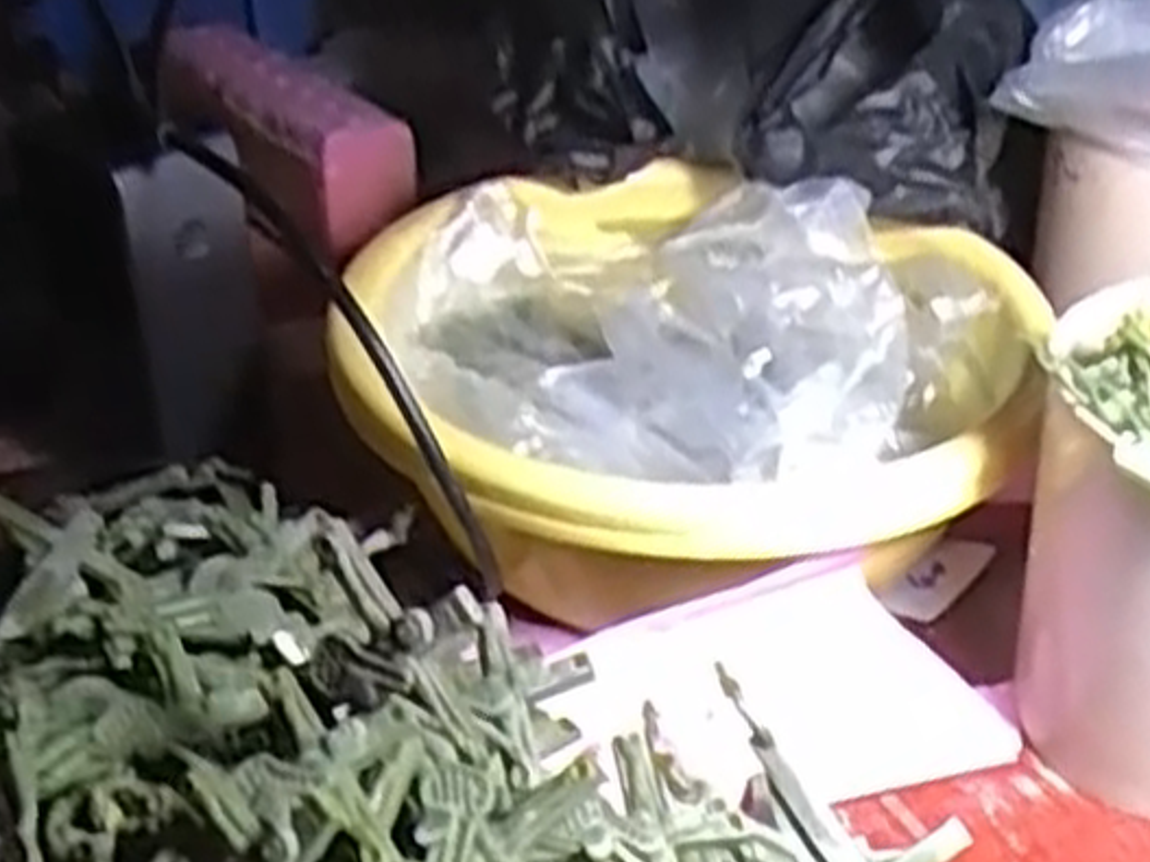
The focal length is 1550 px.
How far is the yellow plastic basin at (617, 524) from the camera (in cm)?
50.1
